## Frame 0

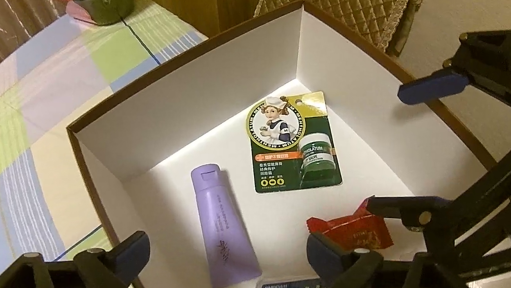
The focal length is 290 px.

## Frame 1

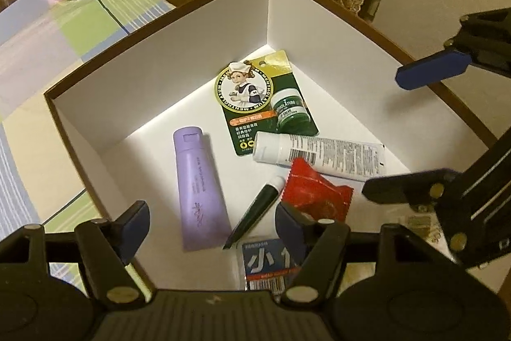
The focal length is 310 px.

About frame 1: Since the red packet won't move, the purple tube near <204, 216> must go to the right in the image to meet it.
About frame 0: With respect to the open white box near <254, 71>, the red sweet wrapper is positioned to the right in the frame.
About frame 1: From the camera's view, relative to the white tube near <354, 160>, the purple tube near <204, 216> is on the left.
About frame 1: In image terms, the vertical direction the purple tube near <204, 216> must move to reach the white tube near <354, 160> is up.
